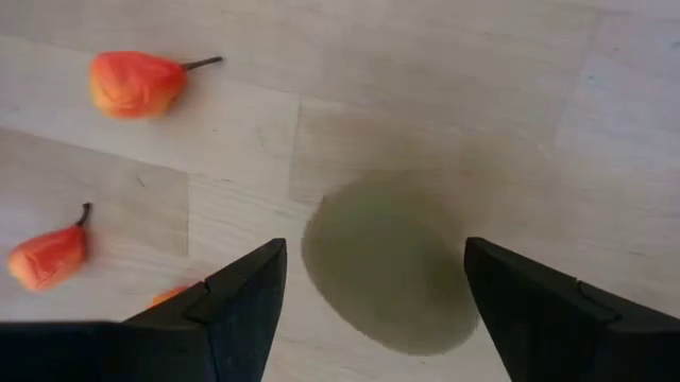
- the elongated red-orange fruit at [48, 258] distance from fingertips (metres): 0.179
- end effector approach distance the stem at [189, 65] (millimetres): 66
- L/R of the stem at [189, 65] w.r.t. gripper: left
